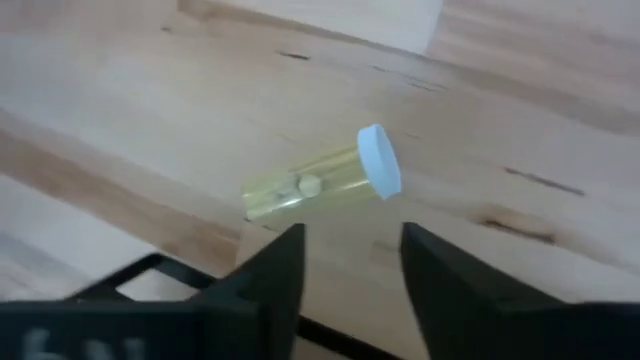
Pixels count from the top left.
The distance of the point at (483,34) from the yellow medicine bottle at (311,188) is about 8.8 cm.
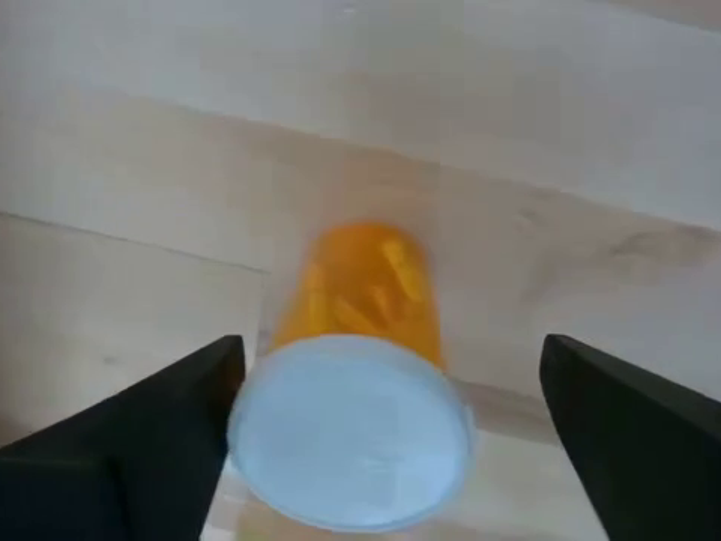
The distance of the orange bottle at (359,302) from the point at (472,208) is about 4.8 cm.
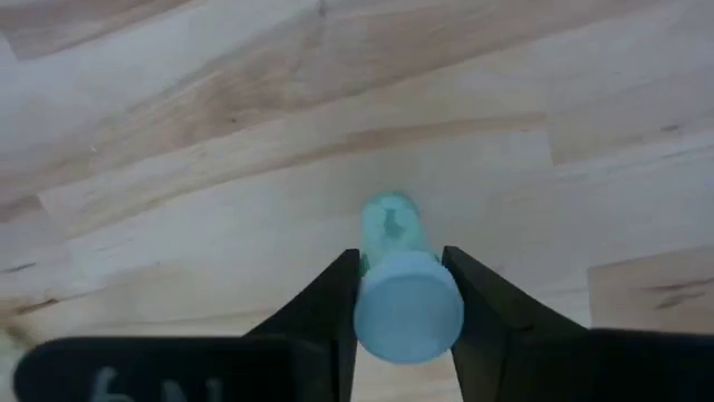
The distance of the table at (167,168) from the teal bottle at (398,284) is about 11.5 cm.
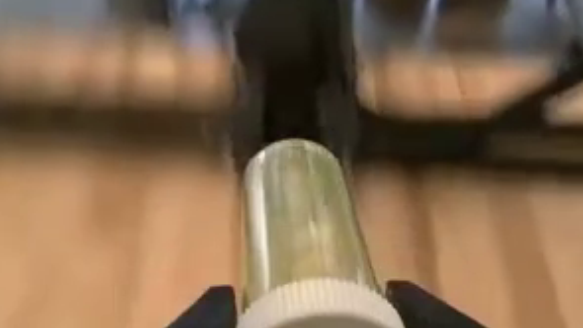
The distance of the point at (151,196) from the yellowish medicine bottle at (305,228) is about 48.0 cm.
